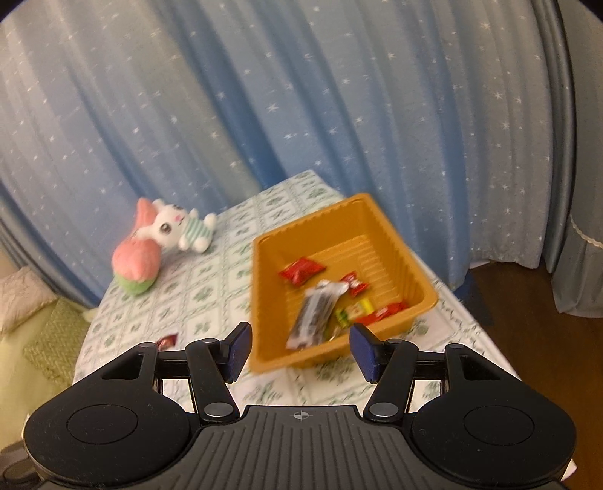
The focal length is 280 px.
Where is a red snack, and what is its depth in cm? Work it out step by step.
Location: (357, 286)
Edge pixels: (348, 273), (361, 292)
Span in pixels = √((361 − 348)² + (292 − 273)²) = 23 px
Actual span ≈ 3.3 cm
Distance from the camera = focal length × actual span / span in pixels = 280 × 3.3 / 23 = 40.2 cm
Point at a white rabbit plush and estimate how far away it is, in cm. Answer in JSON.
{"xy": [174, 227], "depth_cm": 63.2}
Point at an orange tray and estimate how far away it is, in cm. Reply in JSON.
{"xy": [350, 235], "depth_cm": 48.2}
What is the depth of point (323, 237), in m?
0.484
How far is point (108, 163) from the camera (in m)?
0.834
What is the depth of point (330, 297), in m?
0.347
